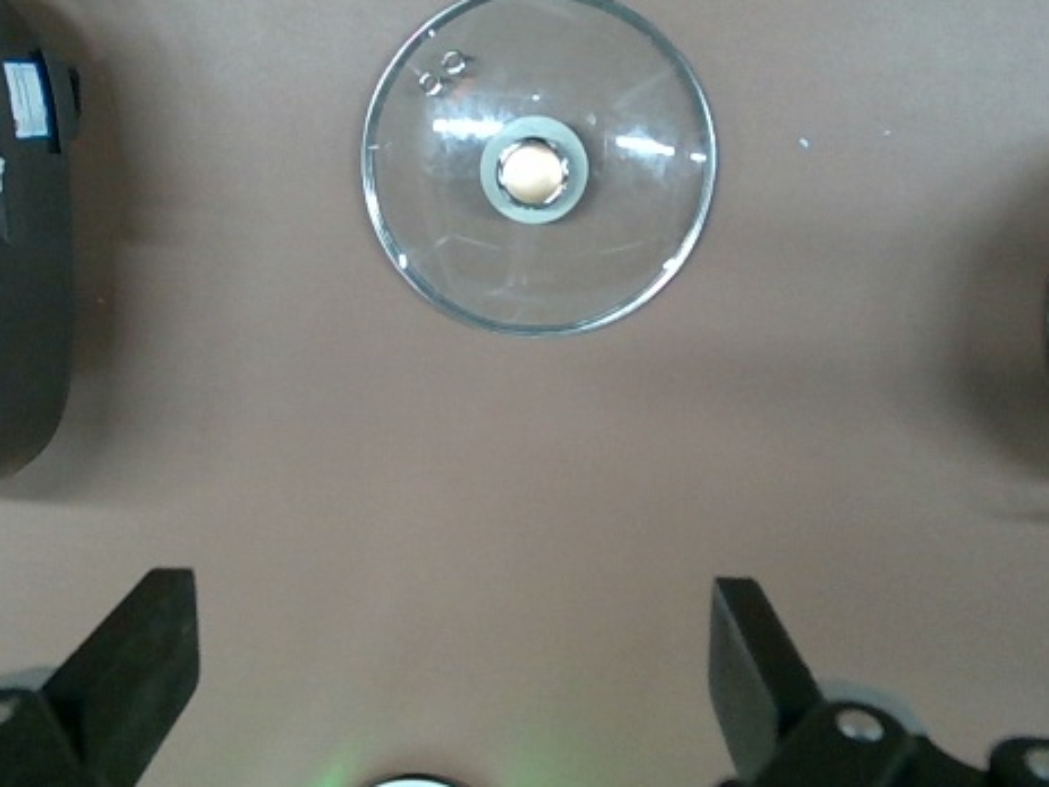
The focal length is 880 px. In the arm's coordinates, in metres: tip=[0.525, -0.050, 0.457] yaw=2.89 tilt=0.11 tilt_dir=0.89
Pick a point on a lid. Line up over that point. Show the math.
Lid: pixel (540, 161)
Spot straight below the gripper: (524, 262)
Gap right in the image ≈ 0.014 m
Gap up in the image ≈ 0.072 m
Image right, in the arm's axes = (cos(yaw), sin(yaw)) = (cos(2.89), sin(2.89)) = (-0.969, 0.249)
Image up, in the arm's axes = (-sin(yaw), cos(yaw)) = (-0.249, -0.969)
Move = gap right × image right + gap up × image up = 0.014 × (-0.969, 0.249) + 0.072 × (-0.249, -0.969) = (-0.031, -0.066) m
Target = tip + move = (0.525, -0.050) + (-0.031, -0.066) = (0.494, -0.116) m
Length of the move = √((-0.031)² + (-0.066)²) = 0.073 m
Lined up before the move (within 0.02 m)? 0.073 ≥ 0.02, so no
